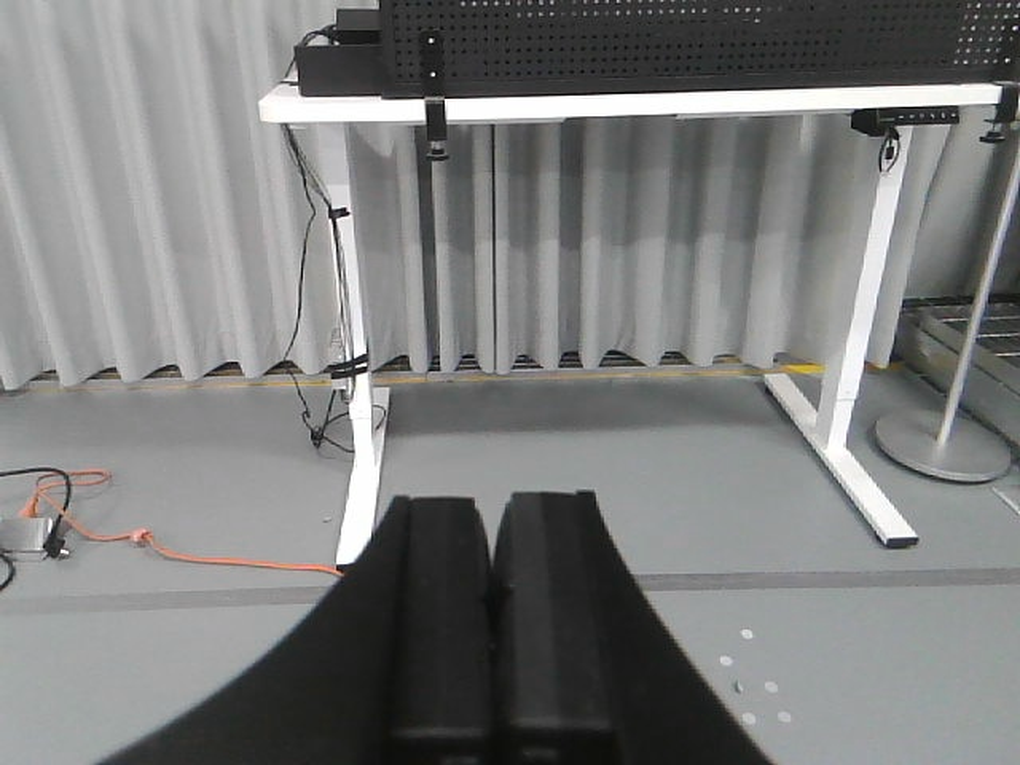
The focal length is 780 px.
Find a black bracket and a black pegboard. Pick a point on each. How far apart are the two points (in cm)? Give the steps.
Black bracket: at (434, 75), depth ≈ 114.4 cm
Black pegboard: at (507, 47), depth ≈ 113.8 cm
Offset across the image ≈ 11.4 cm
Depth offset = 114.4 - 113.8 = 0.6 cm
Total distance = sqrt(offset across the image^2 + depth offset^2) = sqrt(11.4^2 + 0.6^2) = 11.4 cm
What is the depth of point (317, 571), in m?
1.434
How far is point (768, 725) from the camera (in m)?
1.141
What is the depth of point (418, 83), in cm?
115.5
